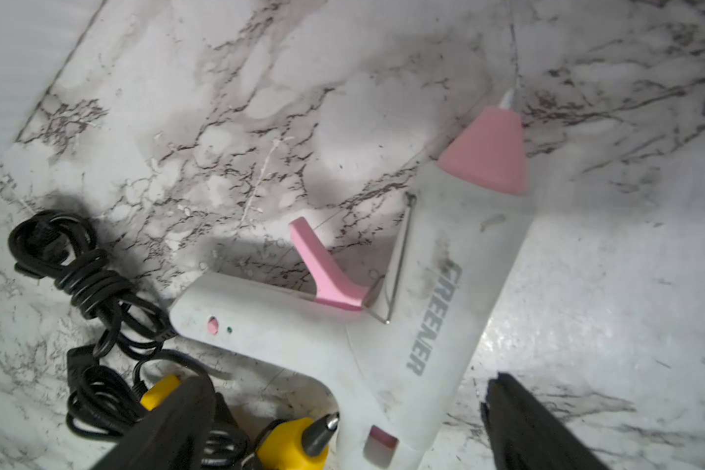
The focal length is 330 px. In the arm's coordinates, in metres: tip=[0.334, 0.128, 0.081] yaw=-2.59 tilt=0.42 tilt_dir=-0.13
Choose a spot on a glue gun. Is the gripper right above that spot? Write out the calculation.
Glue gun: pixel (388, 342)
Where the gripper would land: (380, 334)
Error right in the image ~ 0.003 m
Error up in the image ~ -0.003 m
Image right, in the arm's axes = (cos(yaw), sin(yaw)) = (cos(-2.59), sin(-2.59)) = (-0.852, -0.524)
Image up, in the arm's axes = (-sin(yaw), cos(yaw)) = (0.524, -0.852)
Move = error right * image right + error up * image up = 0.003 * (-0.852, -0.524) + (-0.003) * (0.524, -0.852) = (-0.004, 0.001) m
Goal = tip + move = (0.334, 0.128) + (-0.004, 0.001) = (0.330, 0.129) m
Distance to move = sqrt((-0.004)**2 + 0.001**2) = 0.004 m
Lined up (within 0.02 m)? 0.004 < 0.02, so yes
